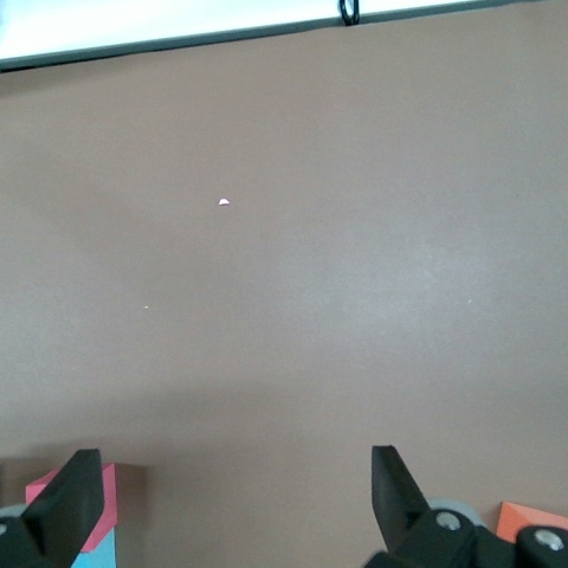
To center on the orange block at x=520, y=511, the arm must translate right.
In the eye-in-hand camera, the up/down gap between the gripper's aim and the orange block at x=520, y=511 is 17.6 cm down.
In the pointing direction, the distance still to close between the jaws and the orange block at x=520, y=511 is 23.1 cm.
